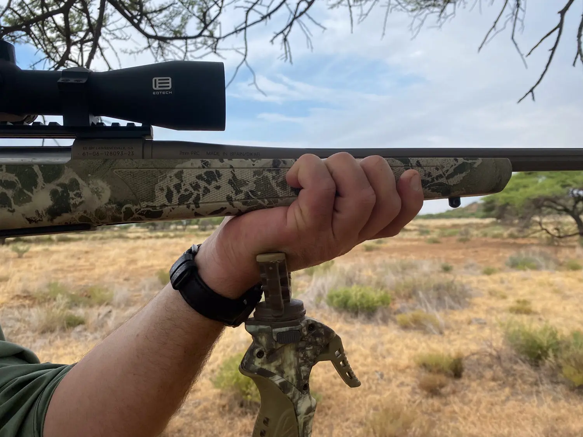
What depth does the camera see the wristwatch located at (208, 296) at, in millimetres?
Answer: 376 mm
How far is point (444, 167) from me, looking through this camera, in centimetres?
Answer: 43.0 cm
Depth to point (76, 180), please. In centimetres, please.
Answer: 37.3 cm
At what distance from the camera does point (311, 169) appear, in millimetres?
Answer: 355 mm
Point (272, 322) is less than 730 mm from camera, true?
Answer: yep
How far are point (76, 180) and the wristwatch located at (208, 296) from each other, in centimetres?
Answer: 14.1 cm
